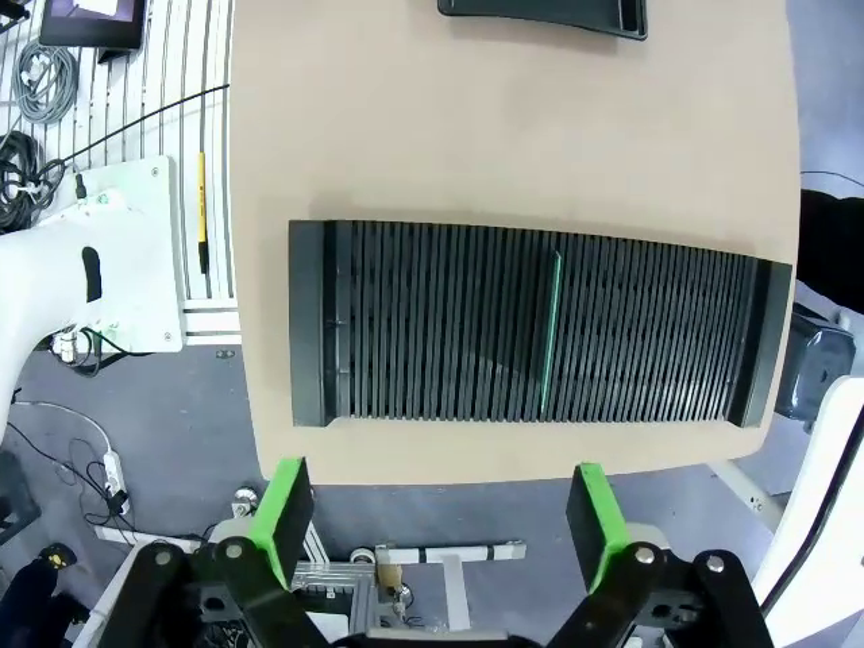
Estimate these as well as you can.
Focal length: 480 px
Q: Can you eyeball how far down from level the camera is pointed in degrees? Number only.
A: 76
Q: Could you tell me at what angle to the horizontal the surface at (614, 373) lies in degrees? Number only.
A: 1
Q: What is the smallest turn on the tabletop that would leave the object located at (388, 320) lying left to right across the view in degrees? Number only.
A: 3
